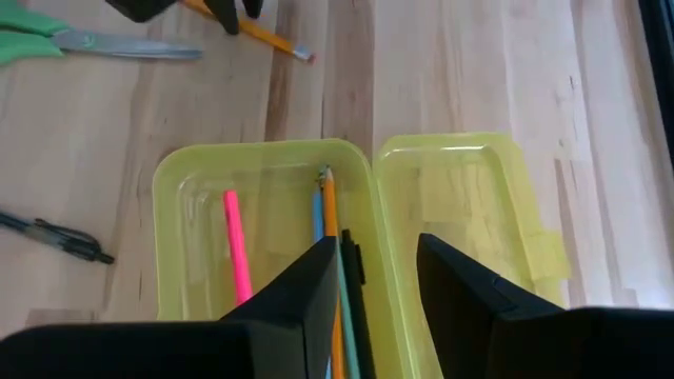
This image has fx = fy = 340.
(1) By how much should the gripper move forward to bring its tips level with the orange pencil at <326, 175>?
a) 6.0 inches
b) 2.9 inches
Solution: a
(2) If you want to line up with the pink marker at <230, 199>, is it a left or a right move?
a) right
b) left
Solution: b
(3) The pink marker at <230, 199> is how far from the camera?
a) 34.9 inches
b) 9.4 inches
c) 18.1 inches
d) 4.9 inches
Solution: b
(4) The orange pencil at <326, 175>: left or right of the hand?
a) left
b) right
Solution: a
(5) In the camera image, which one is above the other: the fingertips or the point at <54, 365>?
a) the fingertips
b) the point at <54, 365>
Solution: a
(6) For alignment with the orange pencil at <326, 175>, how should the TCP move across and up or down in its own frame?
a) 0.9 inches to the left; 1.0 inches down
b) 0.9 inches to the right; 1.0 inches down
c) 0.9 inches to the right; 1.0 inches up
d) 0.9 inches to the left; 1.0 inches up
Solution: a
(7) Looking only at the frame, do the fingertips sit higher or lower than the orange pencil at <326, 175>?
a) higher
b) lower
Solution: b
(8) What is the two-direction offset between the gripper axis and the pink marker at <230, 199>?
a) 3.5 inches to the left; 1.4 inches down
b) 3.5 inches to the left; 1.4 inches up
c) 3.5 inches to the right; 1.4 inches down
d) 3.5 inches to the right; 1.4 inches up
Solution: a
